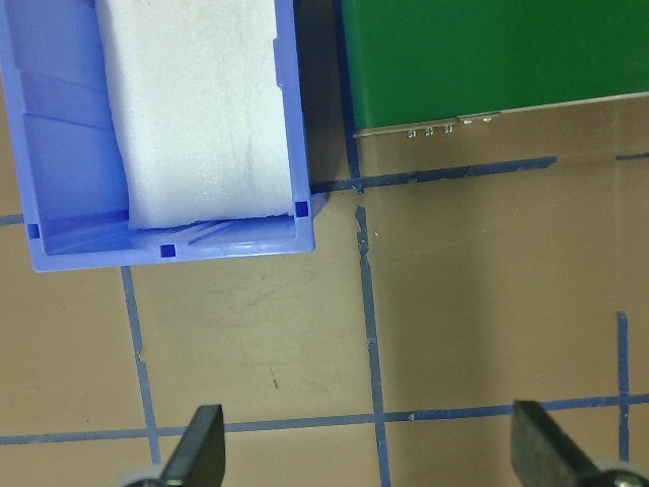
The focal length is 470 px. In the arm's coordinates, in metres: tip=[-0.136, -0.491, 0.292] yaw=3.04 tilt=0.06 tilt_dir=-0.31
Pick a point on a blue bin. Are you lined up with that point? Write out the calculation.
Blue bin: pixel (68, 159)
Going straight down, the gripper lands at: (360, 272)
Gap right in the image ≈ -0.222 m
Gap up in the image ≈ 0.106 m
Image right, in the arm's axes = (cos(yaw), sin(yaw)) = (cos(3.04), sin(3.04)) = (-0.995, 0.101)
Image up, in the arm's axes = (-sin(yaw), cos(yaw)) = (-0.101, -0.995)
Move = gap right · image right + gap up · image up = -0.222 · (-0.995, 0.101) + 0.106 · (-0.101, -0.995) = (0.210, -0.128) m
Target = tip + move = (-0.136, -0.491) + (0.210, -0.128) = (0.074, -0.619) m
Distance to move = √(0.210² + (-0.128)²) = 0.246 m
Lined up (within 0.02 m)? 0.246 ≥ 0.02, so no
